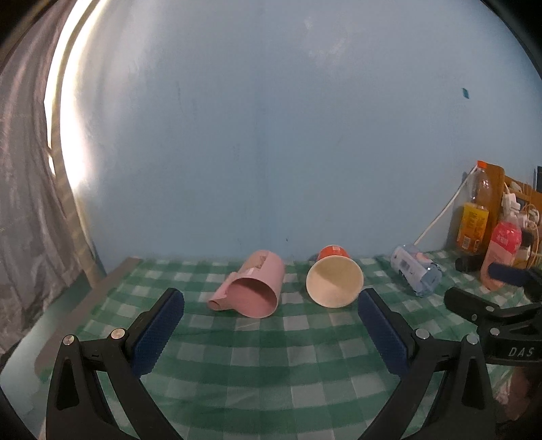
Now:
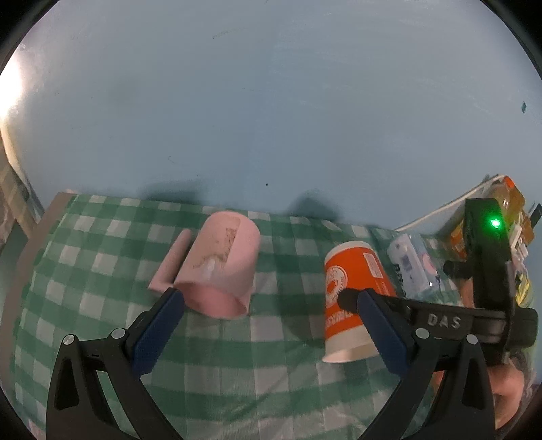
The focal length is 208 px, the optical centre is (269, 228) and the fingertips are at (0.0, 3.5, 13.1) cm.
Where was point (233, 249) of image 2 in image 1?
[265, 264]
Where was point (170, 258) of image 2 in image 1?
[222, 287]
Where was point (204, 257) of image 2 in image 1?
[247, 268]
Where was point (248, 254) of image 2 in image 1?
[276, 267]
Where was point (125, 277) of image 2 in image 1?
[190, 301]
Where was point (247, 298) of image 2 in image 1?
[277, 299]
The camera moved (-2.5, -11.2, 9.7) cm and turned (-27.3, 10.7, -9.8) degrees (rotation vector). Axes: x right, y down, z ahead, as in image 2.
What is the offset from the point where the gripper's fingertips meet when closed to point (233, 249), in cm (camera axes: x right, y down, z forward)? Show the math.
Same point in image 1: (265, 264)
Lens distortion: small
With the camera's turn undone = (265, 264) rotated by (27.3, -10.7, 9.8) degrees = (227, 157)
Shift in y = 157 - 249 = -92 px
Pixels from centre = 157 - 228 = -71 px
Depth = (focal length × move down - pixels from centre × move ahead) / shift = (208 × (-11.2) - (-71) × 9.7) / (-92) = (-2329.6 - (-688.7)) / (-92) = -1640.9 / (-92) = 17.8 cm
Right of the camera = (x - centre x) × depth / focal length = (233 - 269) × 17.8 / 208 = -3.1 cm
Down from the camera = (y - centre y) × depth / focal length = (249 - 228) × 17.8 / 208 = 1.8 cm
Offset = (right, down, depth) - fingertips = (-3.1, 1.8, 17.8) - (0.0, 3.5, 13.1) = (-3.1, -1.7, 4.7) cm
Between the fingers? no
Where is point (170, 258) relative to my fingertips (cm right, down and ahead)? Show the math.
Same point in image 1: (222, 287)
Lens distortion: small
With the camera's turn undone = (222, 287) rotated by (27.3, -10.7, 9.8) degrees = (178, 174)
Shift in y = 174 - 258 = -84 px
Pixels from centre = 174 - 228 = -54 px
Depth = (focal length × move down - pixels from centre × move ahead) / shift = (208 × (-11.2) - (-54) × 9.7) / (-84) = (-2329.6 - (-523.8)) / (-84) = -1805.8 / (-84) = 21.5 cm
Right of the camera ≈ -11.2 cm
Down from the camera ≈ 3.5 cm
Offset = (right, down, depth) - fingertips = (-11.2, 3.5, 21.5) - (0.0, 3.5, 13.1) = (-11.2, 0.0, 8.4) cm
Between the fingers? no
